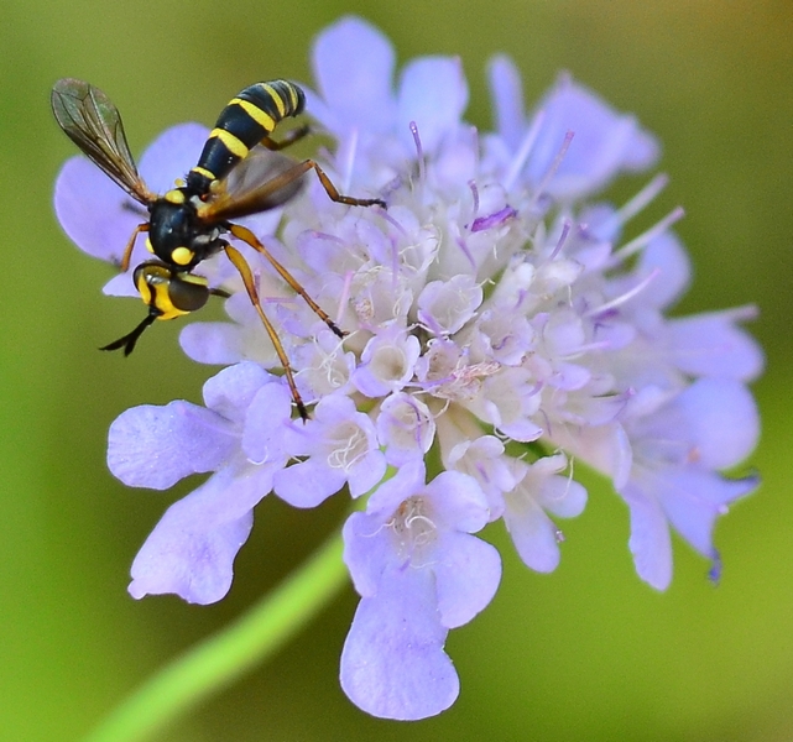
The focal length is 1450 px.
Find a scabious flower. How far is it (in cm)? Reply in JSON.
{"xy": [442, 359], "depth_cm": 5.5}
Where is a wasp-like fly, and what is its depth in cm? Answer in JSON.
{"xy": [201, 197], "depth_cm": 5.3}
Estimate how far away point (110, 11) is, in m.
0.080
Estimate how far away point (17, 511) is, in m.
0.074
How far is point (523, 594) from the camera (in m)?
0.078
